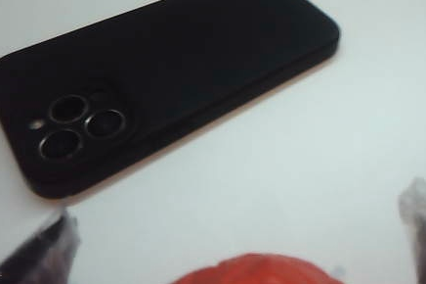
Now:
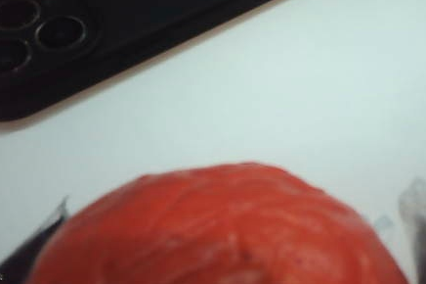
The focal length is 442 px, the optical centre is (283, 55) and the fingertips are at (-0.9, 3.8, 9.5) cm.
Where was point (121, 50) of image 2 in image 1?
[153, 136]
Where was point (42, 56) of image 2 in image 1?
[91, 143]
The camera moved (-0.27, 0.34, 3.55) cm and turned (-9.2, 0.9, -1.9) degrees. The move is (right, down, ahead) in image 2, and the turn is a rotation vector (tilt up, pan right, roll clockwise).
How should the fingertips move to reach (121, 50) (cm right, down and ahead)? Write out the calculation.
Same point in image 1: (153, 136)
Lens distortion: small
Corrected for the turn = (153, 136) rotated by (9.2, -0.9, 1.9) degrees = (146, 60)
Disparity in x = 146 - 121 = 25 px
Pixels from centre = 146 - 283 = -137 px
Depth = (focal length × move right - pixels from centre × move ahead) / disparity = (442 × (-0.27) - (-137) × 3.55) / 25 = (-119.34 - (-486.35)) / 25 = 367.01 / 25 = 14.7 cm
Right of the camera = (x - centre x) × depth / focal length = (121 - 283) × 14.7 / 442 = -5.4 cm
Down from the camera = (y - centre y) × depth / focal length = (50 - 55) × 14.7 / 442 = -0.2 cm
Offset = (right, down, depth) - fingertips = (-5.4, -0.2, 14.7) - (-0.9, 3.8, 9.5) = (-4.5, -4.0, 5.2) cm
If I closed now, would that point be between the fingertips? no
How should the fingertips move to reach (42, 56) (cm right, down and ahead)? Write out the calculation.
Same point in image 1: (91, 143)
Lens distortion: small
Corrected for the turn = (91, 143) rotated by (9.2, -0.9, 1.9) degrees = (85, 65)
Disparity in x = 85 - 42 = 43 px
Pixels from centre = 85 - 283 = -198 px
Depth = (focal length × move right - pixels from centre × move ahead) / disparity = (442 × (-0.27) - (-198) × 3.55) / 43 = (-119.34 - (-702.9)) / 43 = 583.56 / 43 = 13.6 cm
Right of the camera = (x - centre x) × depth / focal length = (42 - 283) × 13.6 / 442 = -7.4 cm
Down from the camera = (y - centre y) × depth / focal length = (56 - 55) × 13.6 / 442 = 0.0 cm
Offset = (right, down, depth) - fingertips = (-7.4, 0.0, 13.6) - (-0.9, 3.8, 9.5) = (-6.5, -3.8, 4.1) cm
If I closed now, would that point be between the fingertips? no
